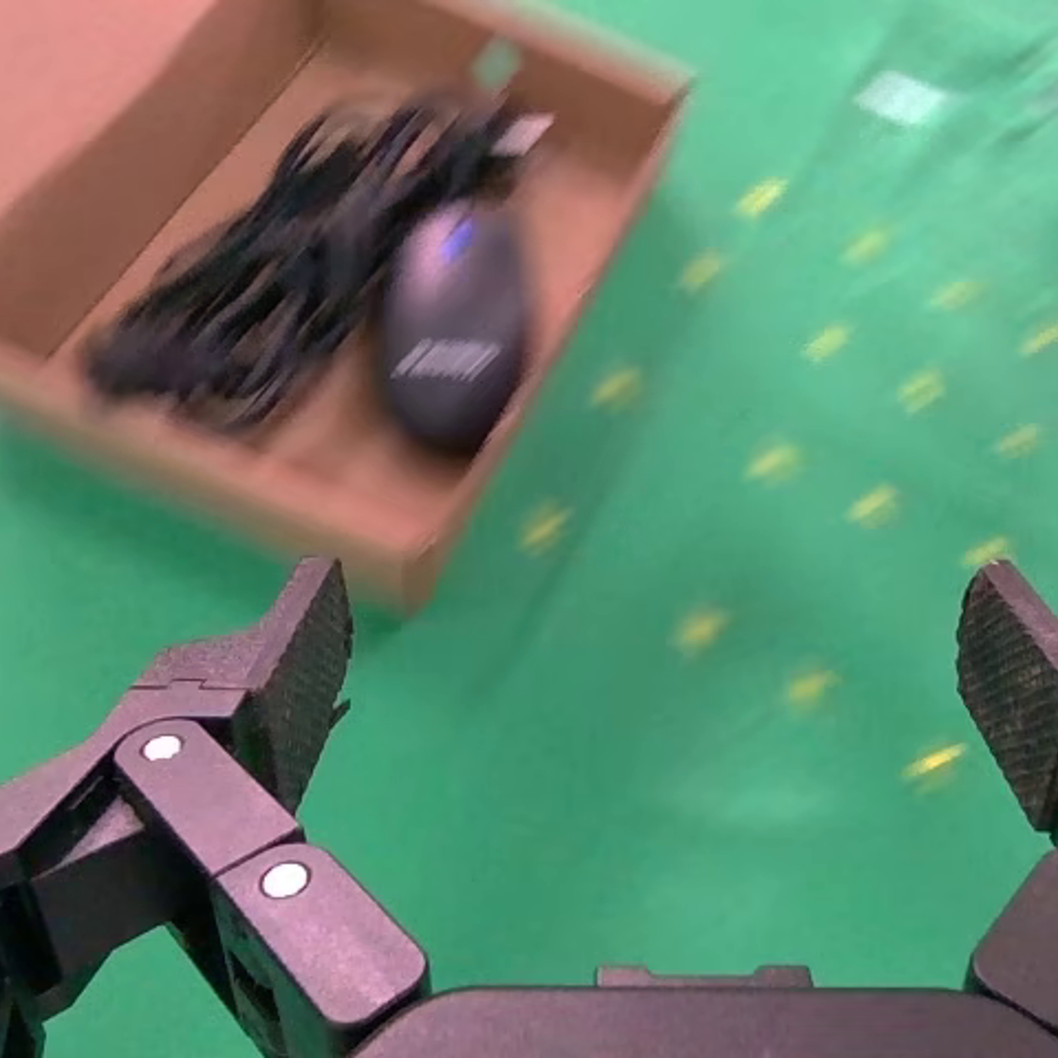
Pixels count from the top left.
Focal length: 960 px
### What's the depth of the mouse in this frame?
329 mm

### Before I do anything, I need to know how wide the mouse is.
51 mm

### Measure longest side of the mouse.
89 mm

